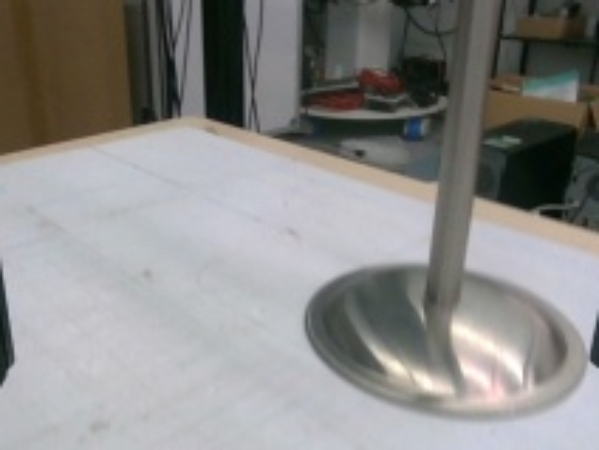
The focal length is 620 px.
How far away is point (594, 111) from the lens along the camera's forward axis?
2.499 meters

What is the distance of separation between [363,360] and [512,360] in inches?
2.81

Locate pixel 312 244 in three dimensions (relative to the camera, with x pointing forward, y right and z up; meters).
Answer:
(0.447, 0.008, -0.014)

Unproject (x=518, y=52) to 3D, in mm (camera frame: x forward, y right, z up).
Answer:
(3324, 1127, 898)

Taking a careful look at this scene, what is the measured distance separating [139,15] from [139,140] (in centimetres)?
165.0

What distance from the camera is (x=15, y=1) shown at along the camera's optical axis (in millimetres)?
1782

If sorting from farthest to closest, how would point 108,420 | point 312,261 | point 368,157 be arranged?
point 368,157
point 312,261
point 108,420

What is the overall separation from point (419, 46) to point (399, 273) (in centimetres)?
341.1

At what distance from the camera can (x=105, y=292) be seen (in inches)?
14.82

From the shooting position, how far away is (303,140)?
3036 millimetres

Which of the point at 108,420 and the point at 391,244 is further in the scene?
the point at 391,244

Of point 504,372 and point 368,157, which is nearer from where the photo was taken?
point 504,372

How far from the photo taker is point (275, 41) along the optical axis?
2758 mm

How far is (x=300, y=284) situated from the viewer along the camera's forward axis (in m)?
0.394

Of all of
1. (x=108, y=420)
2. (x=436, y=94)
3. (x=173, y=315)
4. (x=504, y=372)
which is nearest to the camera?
(x=108, y=420)

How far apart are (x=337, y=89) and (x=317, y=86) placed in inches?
4.11

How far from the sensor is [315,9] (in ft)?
10.110

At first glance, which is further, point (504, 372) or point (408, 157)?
point (408, 157)

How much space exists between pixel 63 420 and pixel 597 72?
329.9 centimetres

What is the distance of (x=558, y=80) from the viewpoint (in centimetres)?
278.8

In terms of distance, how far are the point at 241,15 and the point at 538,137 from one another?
903 millimetres

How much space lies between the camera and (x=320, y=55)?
324.9 centimetres

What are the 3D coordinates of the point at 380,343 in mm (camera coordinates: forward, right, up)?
(324, 41, -61)
